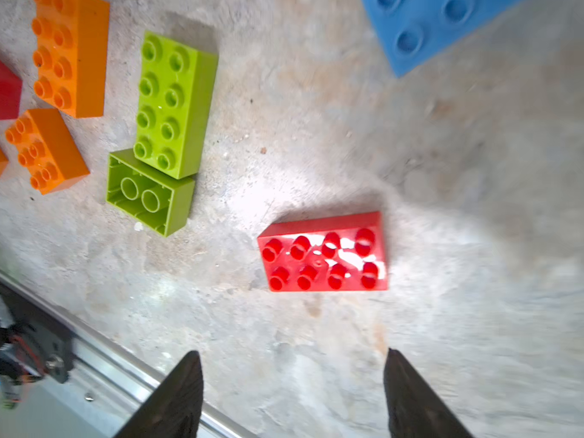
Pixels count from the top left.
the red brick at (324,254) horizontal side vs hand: Right.
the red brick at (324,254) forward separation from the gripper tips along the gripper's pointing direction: 2 inches.
